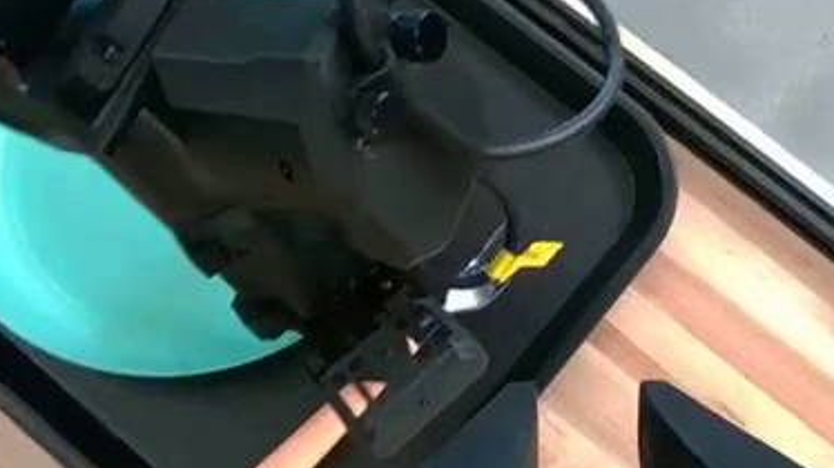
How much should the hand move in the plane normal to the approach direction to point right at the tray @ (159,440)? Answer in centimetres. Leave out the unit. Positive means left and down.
[20.5, 15.4]
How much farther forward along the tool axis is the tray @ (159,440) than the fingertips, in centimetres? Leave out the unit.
23.1
